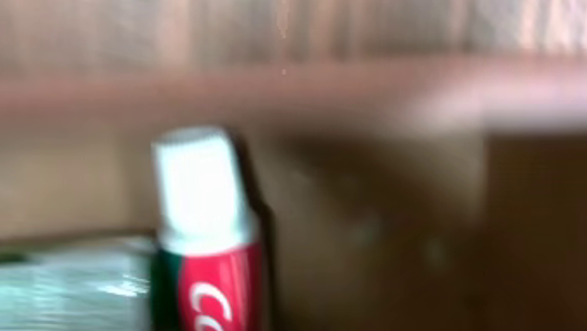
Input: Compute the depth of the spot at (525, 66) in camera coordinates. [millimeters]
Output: ~132 millimeters
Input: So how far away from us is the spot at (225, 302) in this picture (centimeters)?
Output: ~11.2 centimeters
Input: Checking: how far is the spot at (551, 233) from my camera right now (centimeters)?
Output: ~14.1 centimeters
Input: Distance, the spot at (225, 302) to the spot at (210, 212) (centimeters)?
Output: ~1.9 centimeters
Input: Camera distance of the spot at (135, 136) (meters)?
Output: ~0.133 meters
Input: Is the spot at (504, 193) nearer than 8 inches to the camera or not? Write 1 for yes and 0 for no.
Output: 1
